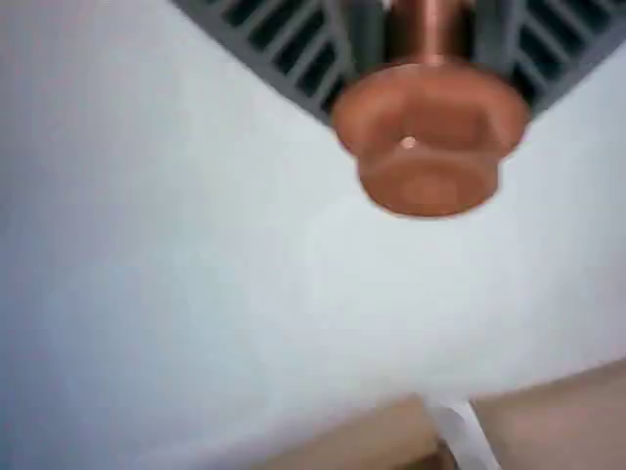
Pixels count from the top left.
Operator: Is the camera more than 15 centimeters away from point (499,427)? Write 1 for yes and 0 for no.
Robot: 1
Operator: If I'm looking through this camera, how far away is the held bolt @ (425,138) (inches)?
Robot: 2.7 inches
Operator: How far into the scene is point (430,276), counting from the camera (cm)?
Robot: 26.6 centimeters
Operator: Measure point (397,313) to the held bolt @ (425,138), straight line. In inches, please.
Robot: 8.3 inches
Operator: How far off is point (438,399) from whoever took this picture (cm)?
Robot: 25.6 centimeters
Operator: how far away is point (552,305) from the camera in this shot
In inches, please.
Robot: 9.8 inches
